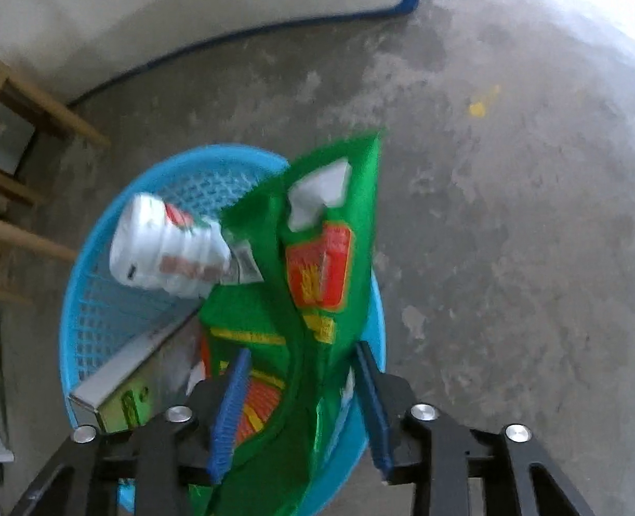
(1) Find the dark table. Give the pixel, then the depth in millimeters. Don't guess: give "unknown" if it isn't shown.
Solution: unknown
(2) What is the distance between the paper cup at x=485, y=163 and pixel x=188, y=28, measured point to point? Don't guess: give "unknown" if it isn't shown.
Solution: unknown
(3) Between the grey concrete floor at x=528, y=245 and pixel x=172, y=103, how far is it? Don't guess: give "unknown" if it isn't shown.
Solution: 736 millimeters
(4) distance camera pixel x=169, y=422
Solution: 67 millimeters
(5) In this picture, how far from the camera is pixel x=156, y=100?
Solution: 658 millimeters
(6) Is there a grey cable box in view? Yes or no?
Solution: no
